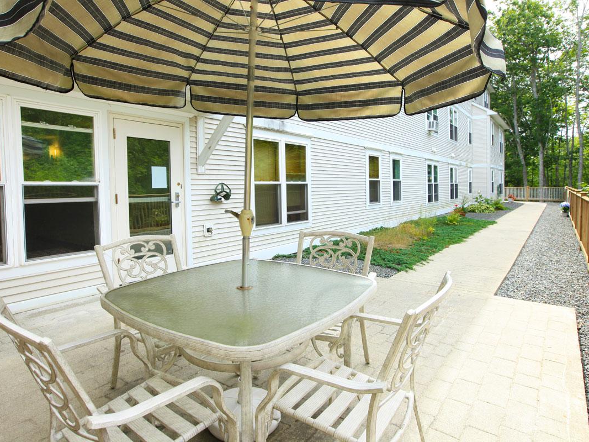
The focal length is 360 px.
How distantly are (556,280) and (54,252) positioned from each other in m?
6.47

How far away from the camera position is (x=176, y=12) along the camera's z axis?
2.23m

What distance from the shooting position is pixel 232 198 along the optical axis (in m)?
5.83

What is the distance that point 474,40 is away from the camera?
1338 millimetres

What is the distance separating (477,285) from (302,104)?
3.57 m

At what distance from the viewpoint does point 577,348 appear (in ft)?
9.57

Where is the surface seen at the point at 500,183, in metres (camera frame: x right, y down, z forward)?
(15.09, -2.76, 26.15)

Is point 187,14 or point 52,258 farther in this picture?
point 52,258

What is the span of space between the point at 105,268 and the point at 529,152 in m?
35.4

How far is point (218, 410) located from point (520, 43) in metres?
33.1

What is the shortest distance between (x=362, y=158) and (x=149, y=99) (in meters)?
7.30

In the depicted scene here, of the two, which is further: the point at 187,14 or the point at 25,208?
the point at 25,208

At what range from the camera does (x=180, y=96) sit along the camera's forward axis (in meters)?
2.76

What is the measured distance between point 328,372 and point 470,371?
137 centimetres

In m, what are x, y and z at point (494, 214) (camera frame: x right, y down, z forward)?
(8.69, -0.27, 15.56)

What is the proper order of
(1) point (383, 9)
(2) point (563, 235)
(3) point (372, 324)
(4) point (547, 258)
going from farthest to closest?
(2) point (563, 235), (4) point (547, 258), (3) point (372, 324), (1) point (383, 9)

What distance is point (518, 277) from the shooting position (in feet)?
17.3

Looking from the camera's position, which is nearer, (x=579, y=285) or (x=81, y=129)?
(x=81, y=129)

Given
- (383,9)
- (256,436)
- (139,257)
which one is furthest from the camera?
(139,257)

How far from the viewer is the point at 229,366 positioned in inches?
68.0

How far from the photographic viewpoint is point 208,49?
2.61 m

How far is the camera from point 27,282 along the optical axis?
3.65 meters

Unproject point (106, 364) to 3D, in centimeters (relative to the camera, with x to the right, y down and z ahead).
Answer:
(-141, 108, 267)
